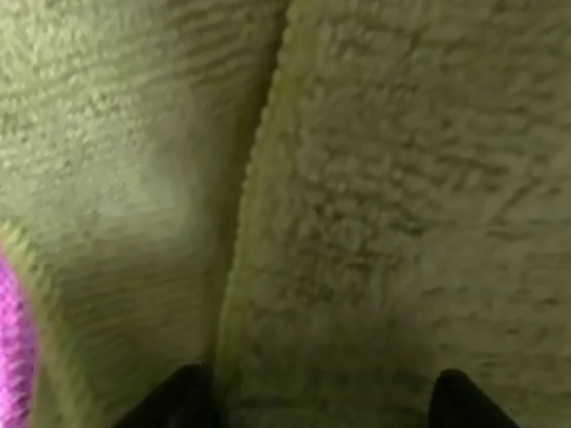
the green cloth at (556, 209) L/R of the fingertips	right
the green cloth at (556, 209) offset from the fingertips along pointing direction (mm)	13
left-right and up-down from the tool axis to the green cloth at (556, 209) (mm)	right by 41 / up by 28
